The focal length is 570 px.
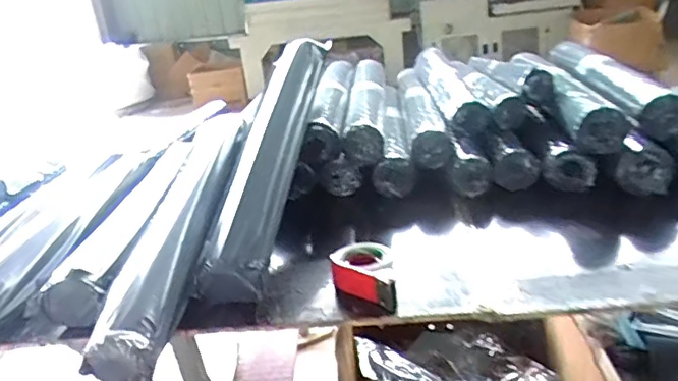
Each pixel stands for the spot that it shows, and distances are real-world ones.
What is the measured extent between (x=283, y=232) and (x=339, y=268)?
0.607 m

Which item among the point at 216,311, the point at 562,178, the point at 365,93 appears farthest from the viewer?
the point at 365,93

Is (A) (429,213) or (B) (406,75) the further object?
(B) (406,75)

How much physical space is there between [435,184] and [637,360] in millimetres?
836

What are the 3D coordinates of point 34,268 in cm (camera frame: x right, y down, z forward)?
(-59.6, 15.2, 111.1)

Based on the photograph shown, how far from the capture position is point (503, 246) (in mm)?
1466

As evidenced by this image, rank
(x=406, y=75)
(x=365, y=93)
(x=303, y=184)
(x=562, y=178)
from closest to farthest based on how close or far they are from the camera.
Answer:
(x=562, y=178) < (x=303, y=184) < (x=365, y=93) < (x=406, y=75)

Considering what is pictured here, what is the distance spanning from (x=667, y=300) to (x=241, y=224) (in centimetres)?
78.0

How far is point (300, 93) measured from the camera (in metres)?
1.569

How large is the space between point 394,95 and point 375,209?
76.7cm

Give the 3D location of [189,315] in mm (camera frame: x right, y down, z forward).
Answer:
(-271, 226, 1032)

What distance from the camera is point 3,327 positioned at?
40.27 inches

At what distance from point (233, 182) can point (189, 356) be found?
388mm

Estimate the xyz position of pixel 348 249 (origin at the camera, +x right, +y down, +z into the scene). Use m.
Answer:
(0.019, 0.115, 1.119)

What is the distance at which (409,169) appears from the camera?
1.464 m

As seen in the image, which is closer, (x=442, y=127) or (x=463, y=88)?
(x=442, y=127)

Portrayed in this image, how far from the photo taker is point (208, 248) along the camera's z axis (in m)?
1.161

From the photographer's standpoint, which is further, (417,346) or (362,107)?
(417,346)

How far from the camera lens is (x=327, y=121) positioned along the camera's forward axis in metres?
1.548

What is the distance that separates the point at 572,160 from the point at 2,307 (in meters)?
1.251

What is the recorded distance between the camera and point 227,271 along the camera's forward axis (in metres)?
1.013

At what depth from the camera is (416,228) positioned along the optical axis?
1.435 m

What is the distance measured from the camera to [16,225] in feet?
4.540
